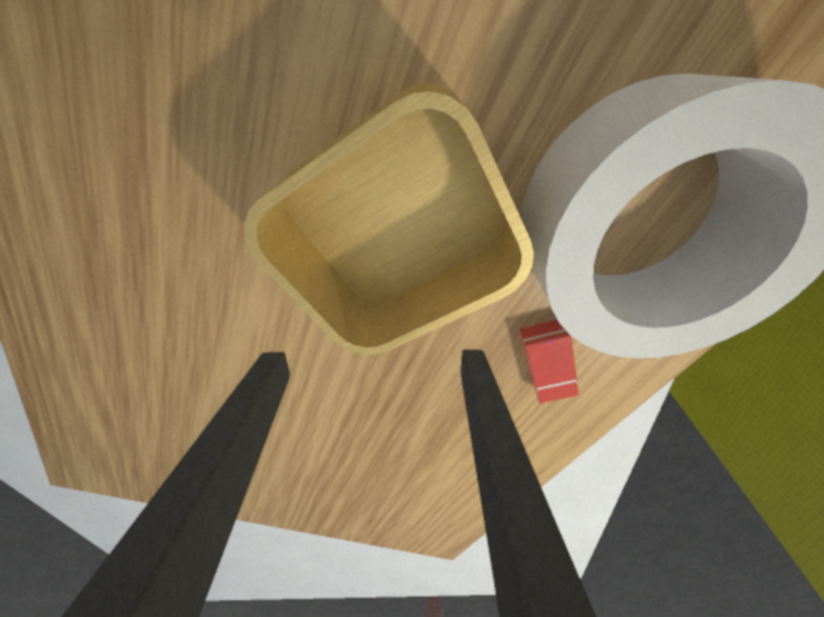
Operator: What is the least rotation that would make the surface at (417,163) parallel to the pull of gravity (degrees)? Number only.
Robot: 90
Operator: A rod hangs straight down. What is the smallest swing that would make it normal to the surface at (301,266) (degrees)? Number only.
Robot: 90
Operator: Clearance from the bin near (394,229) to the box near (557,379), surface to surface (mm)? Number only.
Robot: 58
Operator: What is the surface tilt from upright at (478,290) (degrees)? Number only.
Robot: 0
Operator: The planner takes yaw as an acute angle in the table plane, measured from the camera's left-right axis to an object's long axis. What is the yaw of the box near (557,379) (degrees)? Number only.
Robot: 70
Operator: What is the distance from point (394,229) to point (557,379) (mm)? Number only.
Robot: 139
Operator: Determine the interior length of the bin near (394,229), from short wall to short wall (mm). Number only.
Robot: 92
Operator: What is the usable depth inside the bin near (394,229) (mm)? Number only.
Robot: 40
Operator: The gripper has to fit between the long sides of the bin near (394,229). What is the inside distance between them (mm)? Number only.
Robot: 78
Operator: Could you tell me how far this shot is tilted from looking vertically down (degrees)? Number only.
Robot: 35
